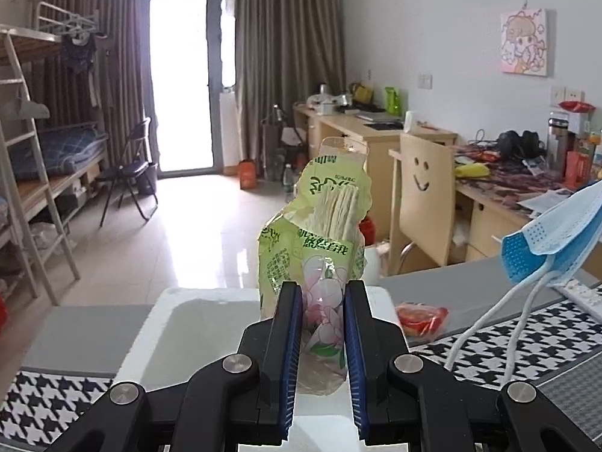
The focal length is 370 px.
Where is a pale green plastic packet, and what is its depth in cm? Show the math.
Pixel: (292, 254)
Edges: (258, 266), (360, 277)
Apparent size = sqrt((360 - 258)^2 + (277 - 266)^2) = 103 px
Real size ≈ 3.5 cm
Distance = focal length * real size / apparent size = 370 * 3.5 / 103 = 12.6 cm
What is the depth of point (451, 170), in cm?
110.7
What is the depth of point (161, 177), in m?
3.789
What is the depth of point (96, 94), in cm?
286.7
